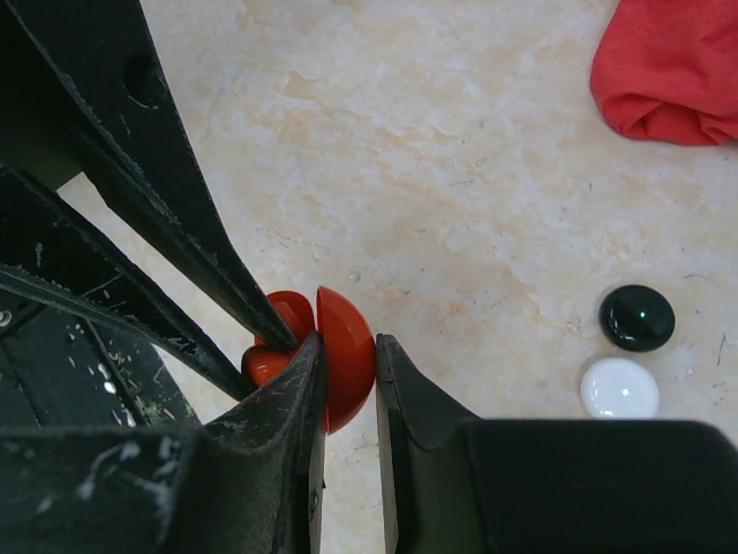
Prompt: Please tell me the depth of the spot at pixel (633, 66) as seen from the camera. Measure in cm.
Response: Looks like 36.1cm.

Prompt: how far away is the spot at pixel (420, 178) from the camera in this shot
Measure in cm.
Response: Its depth is about 38.8cm.

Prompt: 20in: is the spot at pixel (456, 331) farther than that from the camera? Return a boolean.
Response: false

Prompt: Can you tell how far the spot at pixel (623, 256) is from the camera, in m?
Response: The camera is 0.348m from the spot at pixel (623, 256).

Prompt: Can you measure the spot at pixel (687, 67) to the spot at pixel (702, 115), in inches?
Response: About 1.5in, straight-line.

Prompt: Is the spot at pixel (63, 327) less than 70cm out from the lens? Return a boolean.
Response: true

